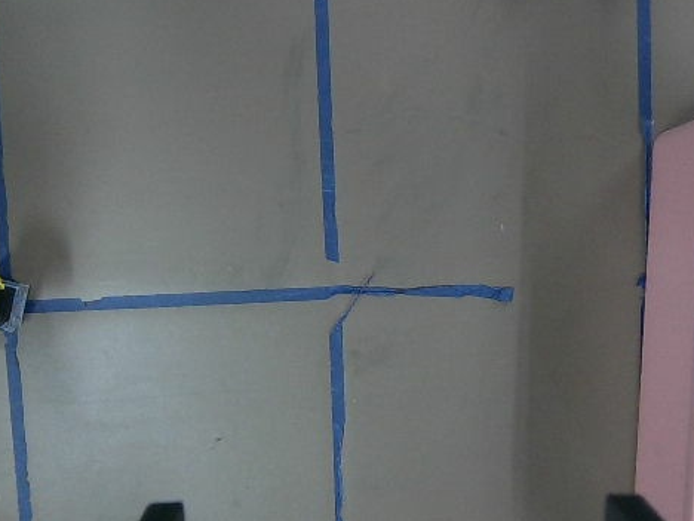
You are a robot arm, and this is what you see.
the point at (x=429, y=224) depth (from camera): 51 cm.
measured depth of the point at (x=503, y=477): 53 cm.
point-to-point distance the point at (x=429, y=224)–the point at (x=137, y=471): 29 cm.
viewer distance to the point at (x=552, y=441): 53 cm.
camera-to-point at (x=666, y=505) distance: 47 cm.
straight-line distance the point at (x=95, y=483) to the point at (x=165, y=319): 14 cm.
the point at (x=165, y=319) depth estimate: 51 cm.
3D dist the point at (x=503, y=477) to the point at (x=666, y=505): 11 cm.
